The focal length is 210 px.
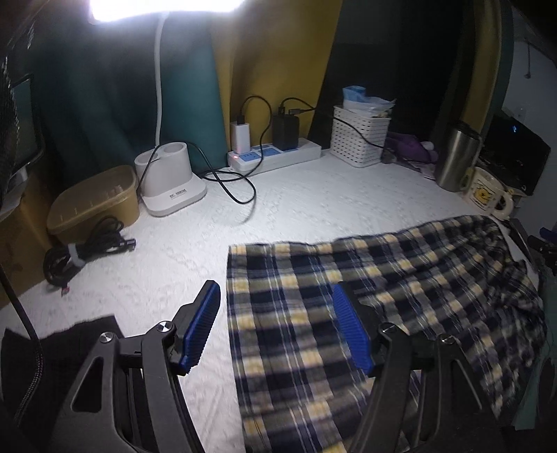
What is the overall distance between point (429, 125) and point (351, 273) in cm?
67.1

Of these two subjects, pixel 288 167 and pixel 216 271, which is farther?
pixel 288 167

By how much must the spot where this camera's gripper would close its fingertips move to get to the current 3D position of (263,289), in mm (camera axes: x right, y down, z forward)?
(-13, 23, 79)

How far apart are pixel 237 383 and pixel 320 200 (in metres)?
0.278

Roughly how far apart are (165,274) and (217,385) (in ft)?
0.443

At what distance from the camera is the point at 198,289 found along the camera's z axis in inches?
8.23

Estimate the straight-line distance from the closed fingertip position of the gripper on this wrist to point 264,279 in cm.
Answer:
8.8

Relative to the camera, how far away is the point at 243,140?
1.234 feet

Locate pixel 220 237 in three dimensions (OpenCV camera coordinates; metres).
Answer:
(-0.072, 0.008, 0.265)

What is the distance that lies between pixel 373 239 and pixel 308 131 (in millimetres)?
315

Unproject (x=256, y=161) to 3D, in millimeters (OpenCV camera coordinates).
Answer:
(-37, -125, 369)

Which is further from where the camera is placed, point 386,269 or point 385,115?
point 385,115

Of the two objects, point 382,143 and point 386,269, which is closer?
point 386,269

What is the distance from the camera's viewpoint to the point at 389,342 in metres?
0.064

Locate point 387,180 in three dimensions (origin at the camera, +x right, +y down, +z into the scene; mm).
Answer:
(230, -105, 392)

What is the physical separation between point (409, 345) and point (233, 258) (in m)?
0.195

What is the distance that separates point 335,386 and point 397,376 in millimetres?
124

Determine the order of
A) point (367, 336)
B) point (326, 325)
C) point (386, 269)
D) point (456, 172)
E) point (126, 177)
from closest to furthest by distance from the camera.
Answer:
point (367, 336) < point (326, 325) < point (386, 269) < point (126, 177) < point (456, 172)

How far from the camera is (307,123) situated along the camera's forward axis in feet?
1.403

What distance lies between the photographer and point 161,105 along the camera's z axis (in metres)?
0.237

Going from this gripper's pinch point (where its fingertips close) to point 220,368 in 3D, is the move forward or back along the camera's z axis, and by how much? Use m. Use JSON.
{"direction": "forward", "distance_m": 0.022}

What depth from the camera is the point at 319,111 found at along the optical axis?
41.2 cm

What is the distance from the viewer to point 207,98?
25.4 centimetres

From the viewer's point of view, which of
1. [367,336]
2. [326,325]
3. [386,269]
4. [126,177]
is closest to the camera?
[367,336]

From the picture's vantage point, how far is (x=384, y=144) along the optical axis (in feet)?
1.387

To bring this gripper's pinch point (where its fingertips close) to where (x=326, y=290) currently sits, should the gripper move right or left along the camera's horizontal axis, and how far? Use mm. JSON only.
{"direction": "right", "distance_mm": 51}

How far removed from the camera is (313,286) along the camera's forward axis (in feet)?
0.699
